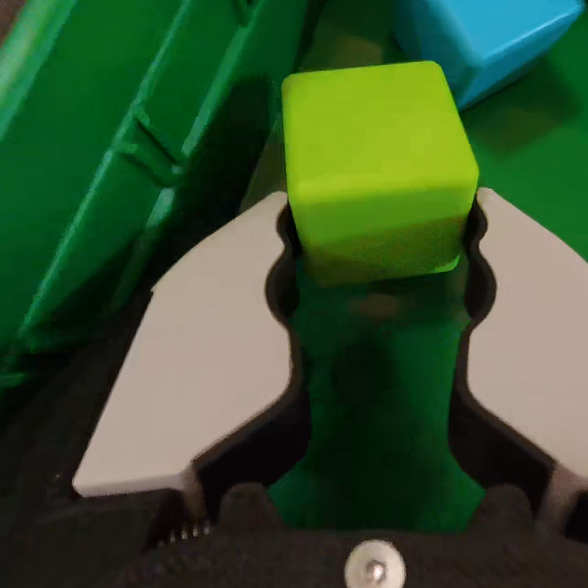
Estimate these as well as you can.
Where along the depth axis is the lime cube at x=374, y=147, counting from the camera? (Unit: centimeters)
10.4 cm
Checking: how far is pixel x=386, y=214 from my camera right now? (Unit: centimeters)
10.7 cm
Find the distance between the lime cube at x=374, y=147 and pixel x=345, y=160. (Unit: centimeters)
0.7 cm
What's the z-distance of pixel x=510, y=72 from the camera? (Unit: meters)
0.151 m
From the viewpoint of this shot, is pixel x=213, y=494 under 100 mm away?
yes
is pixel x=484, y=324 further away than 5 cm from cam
yes
